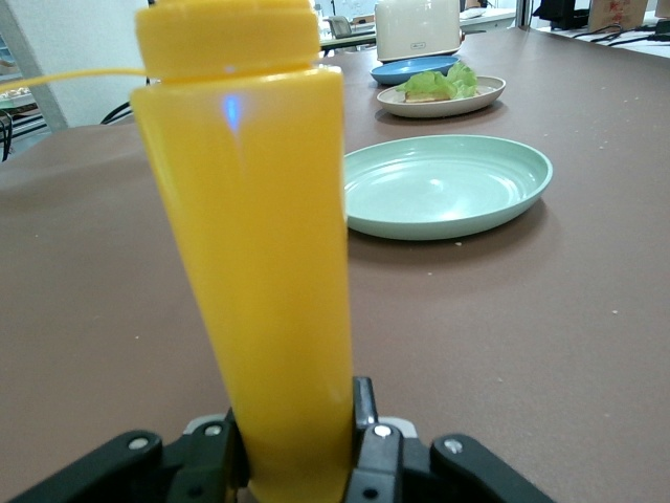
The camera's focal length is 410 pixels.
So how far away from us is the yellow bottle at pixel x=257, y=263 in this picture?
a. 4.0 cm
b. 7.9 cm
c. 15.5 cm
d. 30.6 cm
b
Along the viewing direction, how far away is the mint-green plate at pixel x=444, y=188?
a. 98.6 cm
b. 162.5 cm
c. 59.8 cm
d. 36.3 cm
d
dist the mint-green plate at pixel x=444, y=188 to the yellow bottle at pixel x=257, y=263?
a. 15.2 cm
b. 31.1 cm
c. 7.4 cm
b
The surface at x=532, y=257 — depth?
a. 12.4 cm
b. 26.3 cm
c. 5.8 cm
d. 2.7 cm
b
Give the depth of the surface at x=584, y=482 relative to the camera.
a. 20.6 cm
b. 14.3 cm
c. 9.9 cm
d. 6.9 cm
b
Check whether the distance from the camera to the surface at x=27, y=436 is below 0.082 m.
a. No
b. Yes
a
